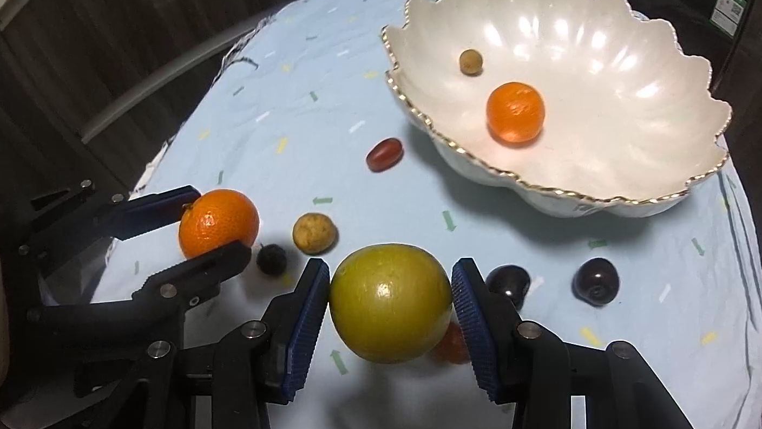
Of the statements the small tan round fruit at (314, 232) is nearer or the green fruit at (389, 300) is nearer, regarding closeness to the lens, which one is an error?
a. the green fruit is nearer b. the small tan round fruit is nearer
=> b
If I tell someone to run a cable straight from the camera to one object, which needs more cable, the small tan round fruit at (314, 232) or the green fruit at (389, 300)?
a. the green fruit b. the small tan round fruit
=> b
